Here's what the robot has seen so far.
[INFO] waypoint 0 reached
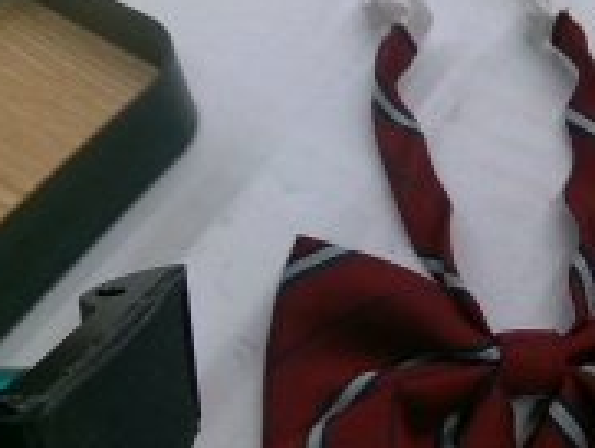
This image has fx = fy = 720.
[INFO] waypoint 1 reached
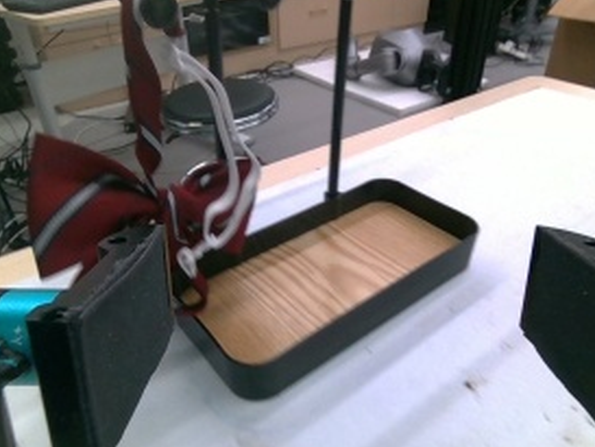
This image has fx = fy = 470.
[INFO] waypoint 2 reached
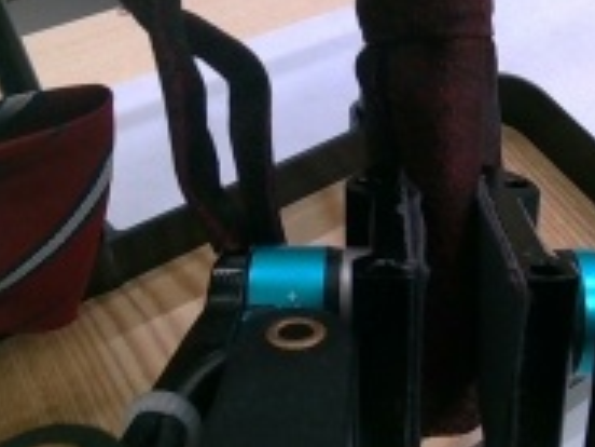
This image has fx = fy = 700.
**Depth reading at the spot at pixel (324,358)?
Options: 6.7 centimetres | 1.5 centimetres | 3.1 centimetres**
6.7 centimetres

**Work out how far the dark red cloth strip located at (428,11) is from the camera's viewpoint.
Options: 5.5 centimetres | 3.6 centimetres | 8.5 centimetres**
8.5 centimetres

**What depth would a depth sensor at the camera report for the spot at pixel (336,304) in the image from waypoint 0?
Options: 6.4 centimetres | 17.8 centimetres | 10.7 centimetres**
17.8 centimetres

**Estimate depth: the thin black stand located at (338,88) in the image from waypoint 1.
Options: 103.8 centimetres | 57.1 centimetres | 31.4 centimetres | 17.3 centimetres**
31.4 centimetres

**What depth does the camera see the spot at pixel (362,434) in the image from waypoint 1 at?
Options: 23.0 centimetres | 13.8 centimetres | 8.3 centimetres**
23.0 centimetres

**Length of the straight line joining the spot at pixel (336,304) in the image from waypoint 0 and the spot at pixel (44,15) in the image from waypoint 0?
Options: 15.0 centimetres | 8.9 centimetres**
15.0 centimetres

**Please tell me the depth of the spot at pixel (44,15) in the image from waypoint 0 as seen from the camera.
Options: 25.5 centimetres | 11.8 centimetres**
25.5 centimetres

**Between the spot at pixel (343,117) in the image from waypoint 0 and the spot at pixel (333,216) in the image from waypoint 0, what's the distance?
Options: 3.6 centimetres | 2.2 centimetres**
3.6 centimetres

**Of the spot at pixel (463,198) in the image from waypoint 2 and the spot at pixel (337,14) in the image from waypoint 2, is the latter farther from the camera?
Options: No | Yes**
Yes

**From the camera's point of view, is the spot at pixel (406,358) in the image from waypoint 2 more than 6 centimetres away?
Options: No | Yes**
Yes

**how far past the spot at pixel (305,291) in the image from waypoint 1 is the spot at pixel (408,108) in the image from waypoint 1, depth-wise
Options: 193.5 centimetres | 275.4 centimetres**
193.5 centimetres

